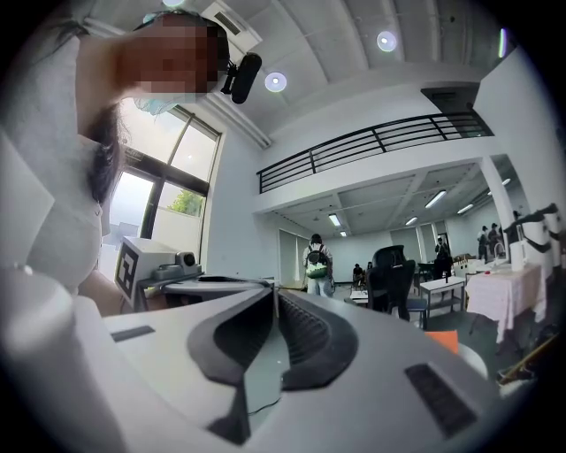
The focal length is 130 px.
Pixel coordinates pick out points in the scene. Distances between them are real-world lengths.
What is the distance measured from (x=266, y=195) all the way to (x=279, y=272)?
243.5 cm

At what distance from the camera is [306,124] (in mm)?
3178

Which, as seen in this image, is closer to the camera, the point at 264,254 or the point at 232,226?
the point at 232,226

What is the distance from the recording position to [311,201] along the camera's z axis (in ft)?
11.31

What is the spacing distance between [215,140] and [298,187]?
2592 mm

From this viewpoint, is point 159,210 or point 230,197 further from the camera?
point 230,197

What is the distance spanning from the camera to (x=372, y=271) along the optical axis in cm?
89.2

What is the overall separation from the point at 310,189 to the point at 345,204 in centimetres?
151.7

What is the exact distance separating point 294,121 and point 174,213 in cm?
399.5

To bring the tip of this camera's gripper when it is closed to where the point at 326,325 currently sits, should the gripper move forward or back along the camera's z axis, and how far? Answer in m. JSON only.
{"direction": "back", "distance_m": 0.049}

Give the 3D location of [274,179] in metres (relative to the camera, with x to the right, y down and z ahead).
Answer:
(-0.127, -1.280, 3.517)

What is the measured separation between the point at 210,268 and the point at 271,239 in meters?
2.04

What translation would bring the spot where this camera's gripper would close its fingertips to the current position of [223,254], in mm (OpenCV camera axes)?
(-1124, 518, 2454)

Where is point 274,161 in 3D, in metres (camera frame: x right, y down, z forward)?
(-0.132, -1.842, 3.581)

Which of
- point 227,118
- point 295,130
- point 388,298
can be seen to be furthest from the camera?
point 295,130

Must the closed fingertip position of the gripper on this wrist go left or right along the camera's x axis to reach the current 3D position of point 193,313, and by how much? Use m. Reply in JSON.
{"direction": "left", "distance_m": 0.040}

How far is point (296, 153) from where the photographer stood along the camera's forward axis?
10.493ft

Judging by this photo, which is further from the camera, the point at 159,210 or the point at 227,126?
the point at 227,126

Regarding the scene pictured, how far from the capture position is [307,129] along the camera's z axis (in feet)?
10.30

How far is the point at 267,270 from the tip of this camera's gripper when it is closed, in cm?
376.3

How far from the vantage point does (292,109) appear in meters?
3.14

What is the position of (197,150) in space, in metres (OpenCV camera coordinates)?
(-1.936, -1.791, 2.641)

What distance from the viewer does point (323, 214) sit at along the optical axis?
4.21m

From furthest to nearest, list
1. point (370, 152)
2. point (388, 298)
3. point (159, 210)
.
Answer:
point (370, 152) → point (159, 210) → point (388, 298)

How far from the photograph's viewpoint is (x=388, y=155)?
186.5 centimetres

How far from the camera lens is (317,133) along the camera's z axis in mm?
2969

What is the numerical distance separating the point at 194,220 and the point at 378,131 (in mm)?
4433
